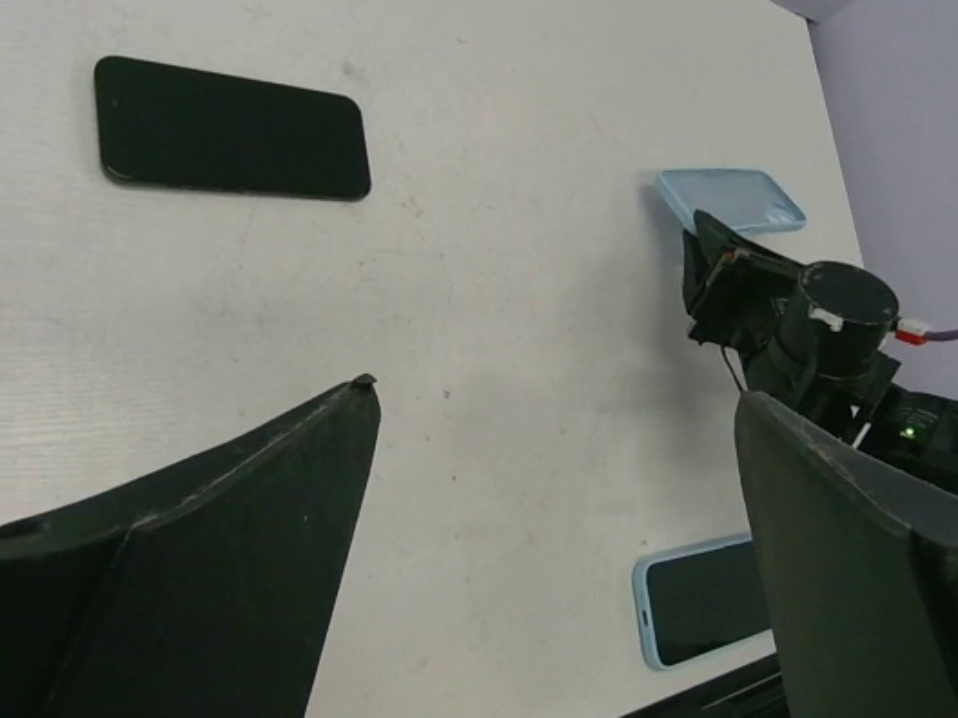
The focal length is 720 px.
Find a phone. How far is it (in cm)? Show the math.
Location: (175, 127)
Opposite edges: (98, 117), (363, 141)
Apparent size = sqrt((363 - 98)^2 + (141 - 117)^2) = 266 px
Real size ≈ 14.5 cm
Depth = focal length * real size / apparent size = 720 * 14.5 / 266 = 39.2 cm
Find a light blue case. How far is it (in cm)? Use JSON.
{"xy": [744, 196], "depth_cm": 67.2}
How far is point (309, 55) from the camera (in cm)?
45.8
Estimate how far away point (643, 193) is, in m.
0.626
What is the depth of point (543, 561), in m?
0.469
